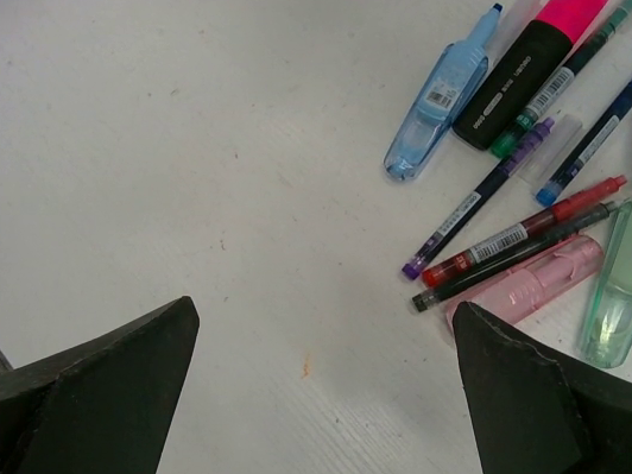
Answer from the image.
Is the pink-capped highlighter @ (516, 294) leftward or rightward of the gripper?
right
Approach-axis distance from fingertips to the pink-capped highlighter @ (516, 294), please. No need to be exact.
~0.05 meters
